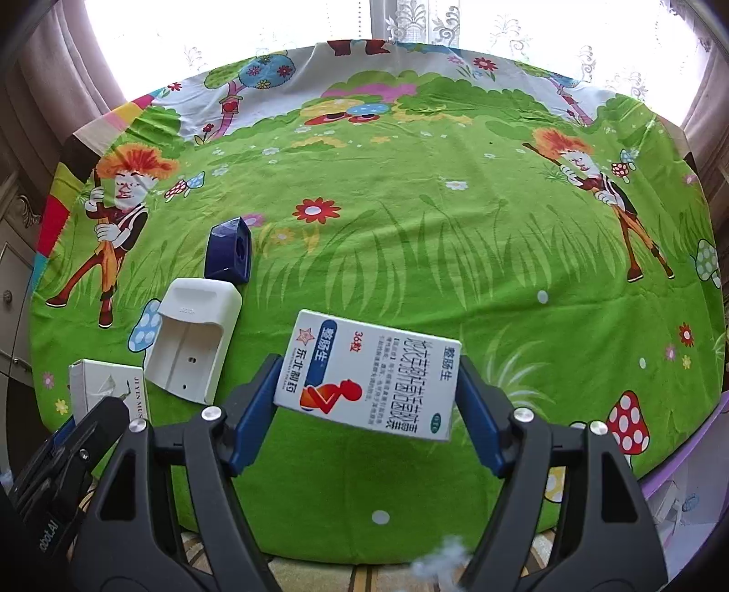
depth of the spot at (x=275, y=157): 0.28 m
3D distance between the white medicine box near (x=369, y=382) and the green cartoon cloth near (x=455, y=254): 0.13 m
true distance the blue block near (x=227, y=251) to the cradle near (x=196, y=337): 0.07 m
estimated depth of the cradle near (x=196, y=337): 0.17 m
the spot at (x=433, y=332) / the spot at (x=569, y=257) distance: 0.14 m
